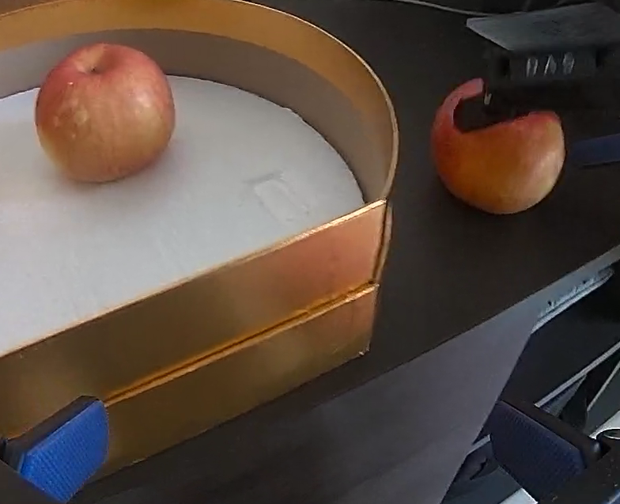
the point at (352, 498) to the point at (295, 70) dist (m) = 0.273
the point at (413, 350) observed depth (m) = 0.271
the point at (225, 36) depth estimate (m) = 0.385
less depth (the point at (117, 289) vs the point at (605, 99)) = point at (605, 99)
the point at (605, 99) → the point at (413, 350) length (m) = 0.143
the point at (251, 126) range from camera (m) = 0.372
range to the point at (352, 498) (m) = 0.346
